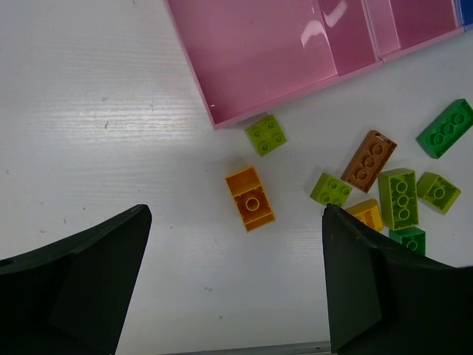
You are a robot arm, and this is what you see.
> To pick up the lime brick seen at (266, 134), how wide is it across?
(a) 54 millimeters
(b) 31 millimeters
(b) 31 millimeters
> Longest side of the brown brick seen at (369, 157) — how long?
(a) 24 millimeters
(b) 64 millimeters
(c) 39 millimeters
(b) 64 millimeters
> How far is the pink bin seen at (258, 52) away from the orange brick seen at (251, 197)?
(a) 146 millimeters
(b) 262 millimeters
(a) 146 millimeters
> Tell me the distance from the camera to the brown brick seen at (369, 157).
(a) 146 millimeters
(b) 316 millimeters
(b) 316 millimeters
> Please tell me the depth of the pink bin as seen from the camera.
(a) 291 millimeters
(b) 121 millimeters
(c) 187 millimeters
(a) 291 millimeters
